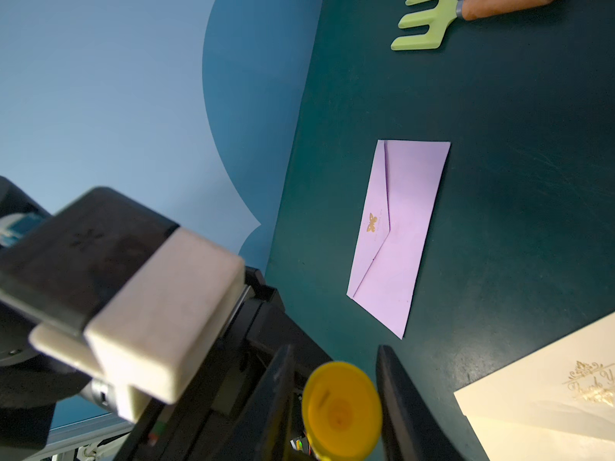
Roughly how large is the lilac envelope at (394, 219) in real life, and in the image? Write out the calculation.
Real size ≈ 22.0 cm
Edges: (371, 314), (414, 141)
Size in pixels = sqrt((414 - 371)^2 + (314 - 141)^2) = 178 px
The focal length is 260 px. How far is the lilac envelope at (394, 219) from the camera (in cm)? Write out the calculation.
Depth = focal length * real size / size in pixels = 260 * 22.0 / 178 = 32.1 cm
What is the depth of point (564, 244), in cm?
20.3
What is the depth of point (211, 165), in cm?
53.4
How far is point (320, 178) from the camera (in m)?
0.49
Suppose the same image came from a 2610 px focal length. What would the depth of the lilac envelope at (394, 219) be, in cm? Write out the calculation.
Depth = focal length * real size / size in pixels = 2610 * 22.0 / 178 = 322.6 cm
